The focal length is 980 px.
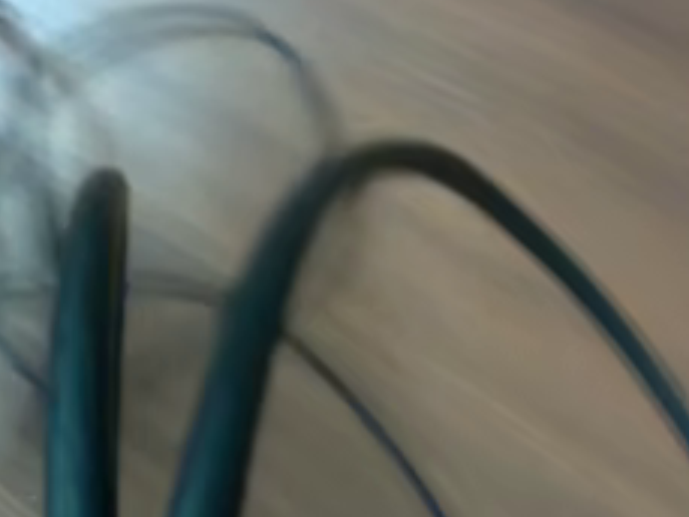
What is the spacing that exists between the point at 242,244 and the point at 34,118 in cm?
11.2

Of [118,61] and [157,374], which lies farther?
[118,61]

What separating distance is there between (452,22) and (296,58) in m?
0.061

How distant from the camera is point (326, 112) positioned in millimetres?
411

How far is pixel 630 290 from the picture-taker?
0.387m

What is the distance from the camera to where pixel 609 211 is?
394 mm

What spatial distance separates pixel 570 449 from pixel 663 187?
0.330 feet

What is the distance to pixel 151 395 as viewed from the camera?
0.390m

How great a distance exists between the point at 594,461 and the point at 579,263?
7.2 cm

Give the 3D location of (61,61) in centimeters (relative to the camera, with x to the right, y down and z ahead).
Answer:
(-12.4, -8.8, 42.6)

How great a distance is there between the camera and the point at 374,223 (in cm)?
39.9

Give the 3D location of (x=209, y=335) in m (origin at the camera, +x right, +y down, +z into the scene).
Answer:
(-0.055, 0.031, 0.394)

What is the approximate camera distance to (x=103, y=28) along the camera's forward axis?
428 millimetres

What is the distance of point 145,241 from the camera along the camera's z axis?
0.404 m

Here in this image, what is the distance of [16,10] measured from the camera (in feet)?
1.424

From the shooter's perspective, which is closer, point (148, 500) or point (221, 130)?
point (148, 500)

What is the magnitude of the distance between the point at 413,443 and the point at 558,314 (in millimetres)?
70

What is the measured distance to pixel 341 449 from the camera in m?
0.380

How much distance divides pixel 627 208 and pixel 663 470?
95 millimetres

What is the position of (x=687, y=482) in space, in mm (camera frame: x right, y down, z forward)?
(116, 79, 370)
